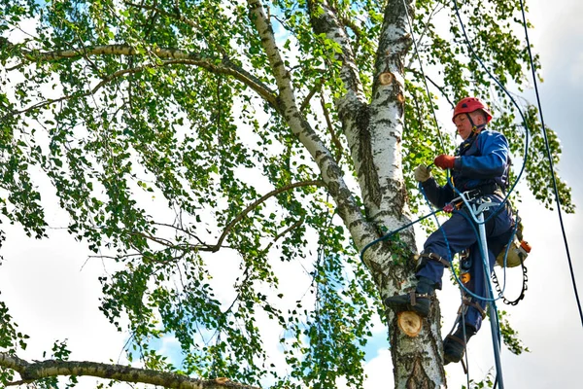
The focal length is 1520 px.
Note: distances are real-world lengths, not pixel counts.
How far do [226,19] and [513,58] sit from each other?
3206mm

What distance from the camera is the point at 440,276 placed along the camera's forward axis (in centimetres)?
760

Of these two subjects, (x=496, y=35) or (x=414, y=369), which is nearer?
(x=414, y=369)

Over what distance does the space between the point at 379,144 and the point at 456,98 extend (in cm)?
609

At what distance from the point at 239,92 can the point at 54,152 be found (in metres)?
4.55

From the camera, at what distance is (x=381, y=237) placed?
26.6ft

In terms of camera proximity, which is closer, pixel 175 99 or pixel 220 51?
pixel 220 51

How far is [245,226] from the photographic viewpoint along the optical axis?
1263 centimetres

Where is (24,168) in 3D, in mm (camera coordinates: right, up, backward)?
(-1975, 191, -11280)

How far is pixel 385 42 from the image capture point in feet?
33.1

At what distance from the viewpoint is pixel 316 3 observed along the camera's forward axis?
10323 mm

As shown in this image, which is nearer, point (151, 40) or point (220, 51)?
point (220, 51)

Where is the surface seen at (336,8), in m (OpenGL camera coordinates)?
(0.36, 1.48, -12.09)

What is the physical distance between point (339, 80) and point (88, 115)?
8.42 feet

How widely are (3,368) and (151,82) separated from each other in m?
4.15

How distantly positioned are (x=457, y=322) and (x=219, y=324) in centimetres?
373

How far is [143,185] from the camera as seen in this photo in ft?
40.8

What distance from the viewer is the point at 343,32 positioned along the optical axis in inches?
423

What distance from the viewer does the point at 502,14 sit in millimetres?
15317

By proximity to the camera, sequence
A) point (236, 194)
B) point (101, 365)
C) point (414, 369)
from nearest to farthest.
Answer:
point (414, 369) → point (101, 365) → point (236, 194)

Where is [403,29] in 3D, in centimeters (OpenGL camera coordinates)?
(75, 111, -1024)

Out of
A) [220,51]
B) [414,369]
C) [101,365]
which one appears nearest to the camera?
[414,369]

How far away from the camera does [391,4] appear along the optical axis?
10503mm
